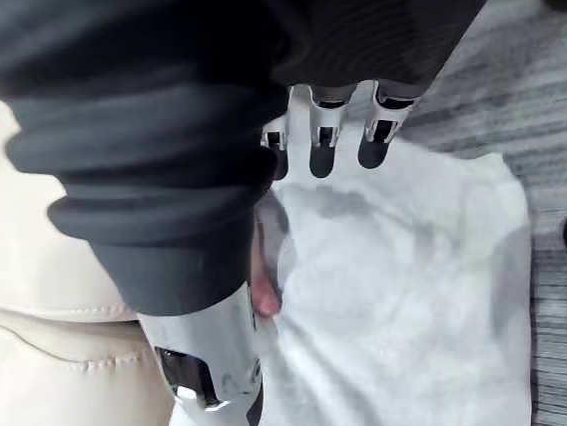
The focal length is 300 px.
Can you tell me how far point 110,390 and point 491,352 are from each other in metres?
0.35

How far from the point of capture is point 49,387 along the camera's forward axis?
186 millimetres

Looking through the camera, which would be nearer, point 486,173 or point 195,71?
point 195,71

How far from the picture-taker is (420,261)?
1.152 ft

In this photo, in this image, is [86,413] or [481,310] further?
[481,310]

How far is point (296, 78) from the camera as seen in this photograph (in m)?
0.07

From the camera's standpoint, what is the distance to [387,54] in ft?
0.23

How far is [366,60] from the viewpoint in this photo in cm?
7.1

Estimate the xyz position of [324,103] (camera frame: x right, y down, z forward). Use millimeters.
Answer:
(20, -53, 153)

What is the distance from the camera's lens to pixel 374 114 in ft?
0.49

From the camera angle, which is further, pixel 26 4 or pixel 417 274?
pixel 417 274

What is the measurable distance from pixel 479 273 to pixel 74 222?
0.38 m

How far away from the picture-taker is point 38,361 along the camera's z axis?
18.6cm

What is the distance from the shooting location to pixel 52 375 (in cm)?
18.8

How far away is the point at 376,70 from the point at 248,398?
3.36 inches

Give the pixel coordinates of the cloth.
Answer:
(414, 314)

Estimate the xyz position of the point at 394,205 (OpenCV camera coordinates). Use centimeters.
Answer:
(14.0, -0.9, 38.5)

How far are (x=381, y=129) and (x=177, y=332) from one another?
14.1 cm
